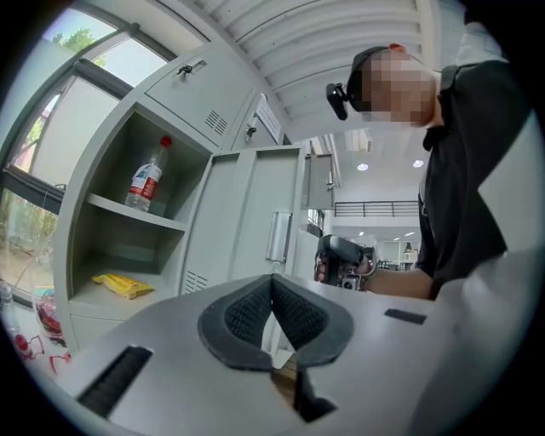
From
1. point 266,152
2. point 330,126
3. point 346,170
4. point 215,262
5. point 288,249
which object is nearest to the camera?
point 288,249

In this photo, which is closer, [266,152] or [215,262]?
[215,262]

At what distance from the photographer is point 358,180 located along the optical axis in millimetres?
5676

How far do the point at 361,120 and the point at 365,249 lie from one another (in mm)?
1756

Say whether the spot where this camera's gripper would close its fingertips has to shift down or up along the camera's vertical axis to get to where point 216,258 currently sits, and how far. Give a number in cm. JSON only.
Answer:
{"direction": "down", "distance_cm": 3.8}

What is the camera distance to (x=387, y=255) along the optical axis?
476.1 cm

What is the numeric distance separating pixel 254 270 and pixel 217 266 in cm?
8.2

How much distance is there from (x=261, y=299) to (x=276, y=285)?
0.02 m

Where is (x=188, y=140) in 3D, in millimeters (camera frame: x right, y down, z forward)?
(-226, -202, 283)

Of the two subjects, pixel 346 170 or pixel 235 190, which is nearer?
pixel 235 190

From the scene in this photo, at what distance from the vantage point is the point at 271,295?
99 mm

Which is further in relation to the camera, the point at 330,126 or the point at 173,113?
the point at 330,126

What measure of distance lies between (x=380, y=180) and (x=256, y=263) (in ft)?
23.88

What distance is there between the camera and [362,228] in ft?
18.25

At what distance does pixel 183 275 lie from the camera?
0.860 feet

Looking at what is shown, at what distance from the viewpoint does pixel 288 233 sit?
228 mm

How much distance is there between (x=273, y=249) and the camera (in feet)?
0.74

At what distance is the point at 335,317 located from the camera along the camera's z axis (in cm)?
5.1

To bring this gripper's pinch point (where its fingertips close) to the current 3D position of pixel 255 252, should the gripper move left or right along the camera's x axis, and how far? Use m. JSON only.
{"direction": "left", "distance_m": 0.039}

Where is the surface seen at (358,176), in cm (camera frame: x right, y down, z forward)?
(438.1, -196.6, 563.7)

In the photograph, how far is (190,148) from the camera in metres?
0.32

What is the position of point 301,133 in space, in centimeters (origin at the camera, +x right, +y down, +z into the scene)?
(40.9, -113.8, 157.5)

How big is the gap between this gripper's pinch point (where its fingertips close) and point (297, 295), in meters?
0.04

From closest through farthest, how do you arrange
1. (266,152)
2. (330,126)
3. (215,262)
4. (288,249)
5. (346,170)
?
(288,249) < (215,262) < (266,152) < (330,126) < (346,170)

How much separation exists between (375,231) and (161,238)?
23.789 ft

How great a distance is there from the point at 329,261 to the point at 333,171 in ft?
2.40

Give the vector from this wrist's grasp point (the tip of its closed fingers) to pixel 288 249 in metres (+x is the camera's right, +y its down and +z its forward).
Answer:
(0.020, 0.006, 0.107)
